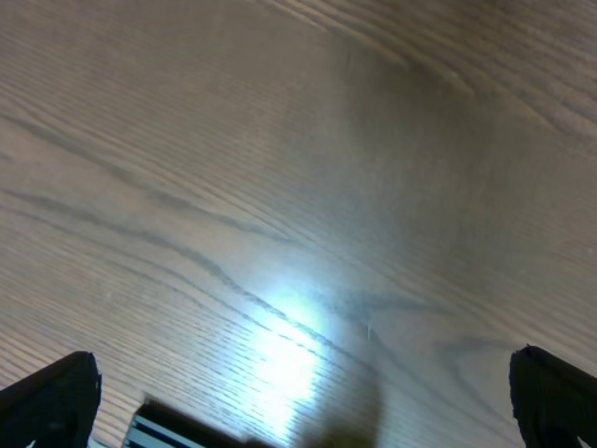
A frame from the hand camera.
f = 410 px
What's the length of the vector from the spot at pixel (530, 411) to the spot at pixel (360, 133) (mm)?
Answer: 300
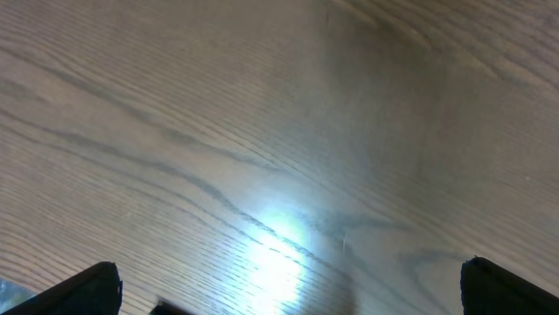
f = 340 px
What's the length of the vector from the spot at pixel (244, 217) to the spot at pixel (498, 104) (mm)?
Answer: 296
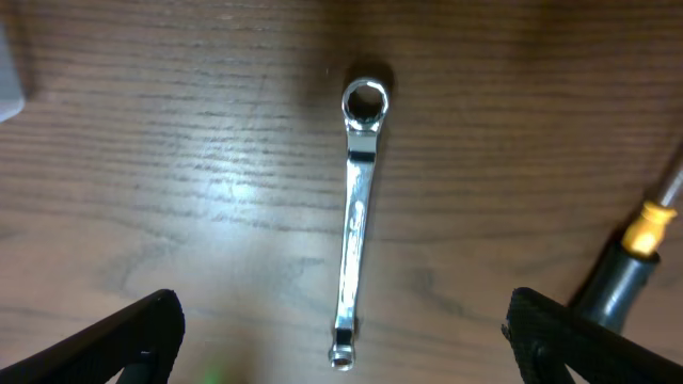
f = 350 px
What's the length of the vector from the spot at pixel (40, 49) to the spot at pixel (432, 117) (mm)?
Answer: 156
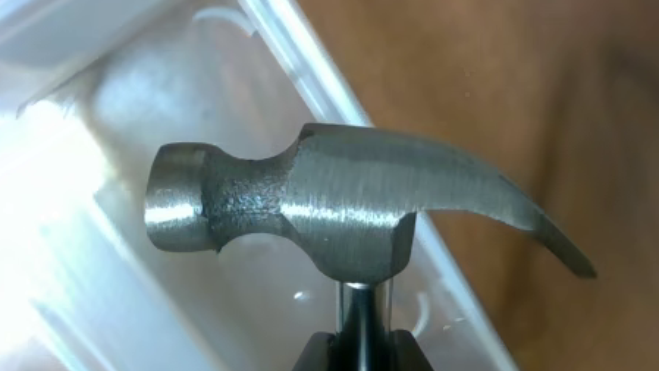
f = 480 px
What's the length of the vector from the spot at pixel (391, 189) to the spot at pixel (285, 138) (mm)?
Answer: 256
